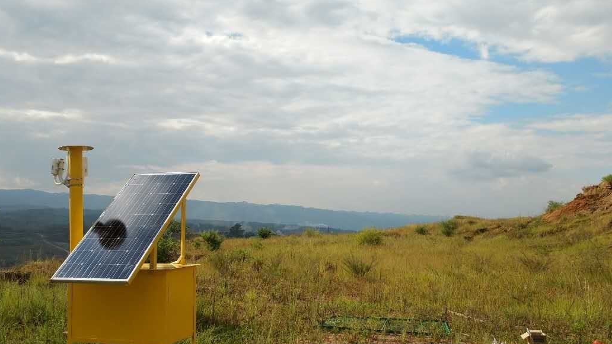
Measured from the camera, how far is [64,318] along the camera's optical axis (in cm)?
708

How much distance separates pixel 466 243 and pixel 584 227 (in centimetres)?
513

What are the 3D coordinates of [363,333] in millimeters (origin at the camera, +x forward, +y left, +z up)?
(7520, -828, -2350)

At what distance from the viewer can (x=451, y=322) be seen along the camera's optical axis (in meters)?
8.12

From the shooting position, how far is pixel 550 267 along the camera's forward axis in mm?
13275

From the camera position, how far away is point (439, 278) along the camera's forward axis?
38.7 feet

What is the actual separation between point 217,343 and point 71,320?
2.47m

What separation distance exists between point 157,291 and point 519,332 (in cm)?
564

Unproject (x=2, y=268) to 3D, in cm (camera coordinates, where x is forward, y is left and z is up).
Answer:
(1158, 703, -224)

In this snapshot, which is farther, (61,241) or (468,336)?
(61,241)

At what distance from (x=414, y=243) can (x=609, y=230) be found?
7196mm

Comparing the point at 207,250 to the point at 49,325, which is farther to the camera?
the point at 207,250

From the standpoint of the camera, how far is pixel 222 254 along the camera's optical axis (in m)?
13.7

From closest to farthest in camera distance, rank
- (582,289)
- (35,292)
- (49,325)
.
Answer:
1. (49,325)
2. (35,292)
3. (582,289)

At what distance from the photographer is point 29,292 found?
822 centimetres

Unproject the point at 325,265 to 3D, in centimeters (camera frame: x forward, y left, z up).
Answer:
(1396, -51, -254)

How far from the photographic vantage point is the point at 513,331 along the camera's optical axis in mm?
7651

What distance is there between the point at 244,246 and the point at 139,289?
1613 cm

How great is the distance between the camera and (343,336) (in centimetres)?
754

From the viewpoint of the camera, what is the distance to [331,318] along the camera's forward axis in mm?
8286

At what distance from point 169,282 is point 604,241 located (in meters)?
18.0

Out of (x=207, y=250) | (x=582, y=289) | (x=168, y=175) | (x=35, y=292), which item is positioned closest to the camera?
(x=168, y=175)

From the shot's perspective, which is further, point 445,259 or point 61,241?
point 445,259
